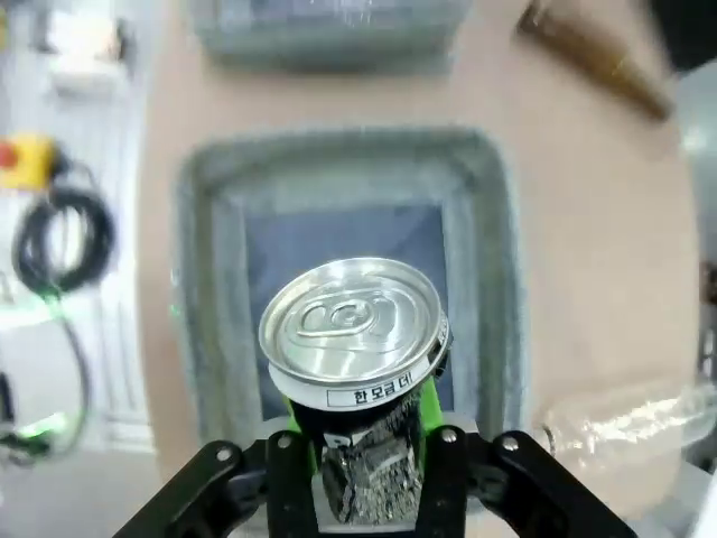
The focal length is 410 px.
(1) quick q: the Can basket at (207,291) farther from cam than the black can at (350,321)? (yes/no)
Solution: Yes.
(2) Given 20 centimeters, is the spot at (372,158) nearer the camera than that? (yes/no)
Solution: No.
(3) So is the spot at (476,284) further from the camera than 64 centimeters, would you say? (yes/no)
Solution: No.
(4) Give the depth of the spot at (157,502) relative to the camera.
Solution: 7.6 centimeters.
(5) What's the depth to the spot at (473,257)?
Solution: 32.0 centimeters.
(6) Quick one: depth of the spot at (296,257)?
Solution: 31.9 centimeters.
